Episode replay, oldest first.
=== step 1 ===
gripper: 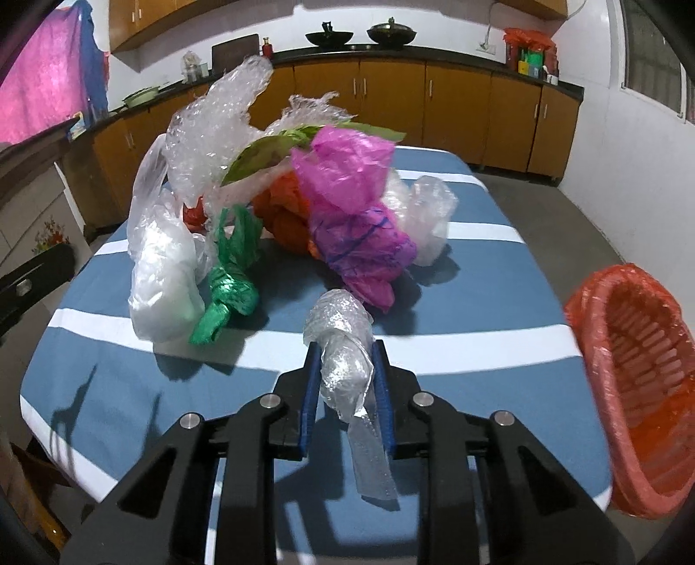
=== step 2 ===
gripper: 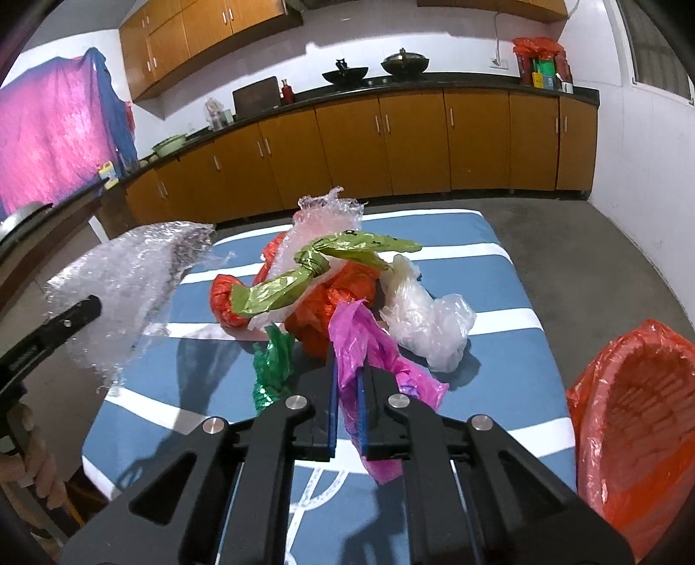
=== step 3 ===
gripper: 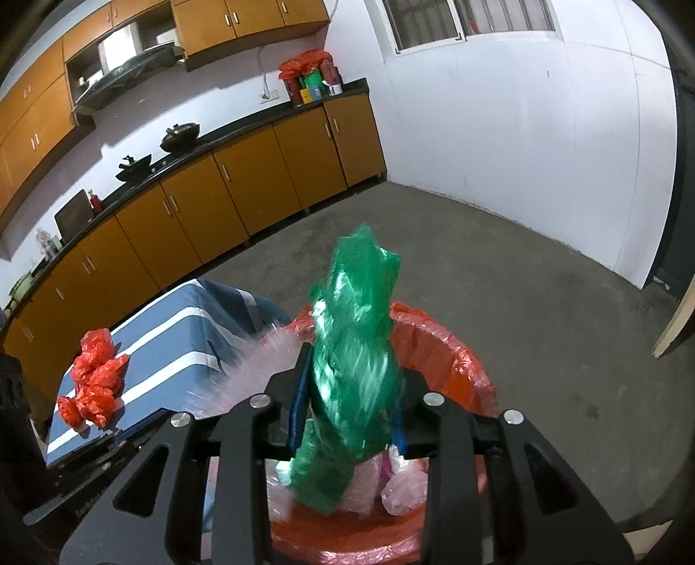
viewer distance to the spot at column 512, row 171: 105.2 cm
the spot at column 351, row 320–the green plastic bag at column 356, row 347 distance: 1.0 cm
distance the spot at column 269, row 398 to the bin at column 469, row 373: 20.5 cm
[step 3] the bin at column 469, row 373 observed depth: 22.0 cm
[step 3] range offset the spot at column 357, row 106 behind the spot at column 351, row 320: 154.6 cm
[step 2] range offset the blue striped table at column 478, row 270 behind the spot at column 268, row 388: 11.2 cm
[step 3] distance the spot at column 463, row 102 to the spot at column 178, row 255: 194.2 cm
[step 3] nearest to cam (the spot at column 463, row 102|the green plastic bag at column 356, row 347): the green plastic bag at column 356, row 347
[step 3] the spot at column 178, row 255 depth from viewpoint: 153.2 cm
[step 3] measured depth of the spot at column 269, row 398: 7.7 cm
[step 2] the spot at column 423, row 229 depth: 41.2 cm
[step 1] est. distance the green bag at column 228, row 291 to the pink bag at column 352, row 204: 9.1 cm
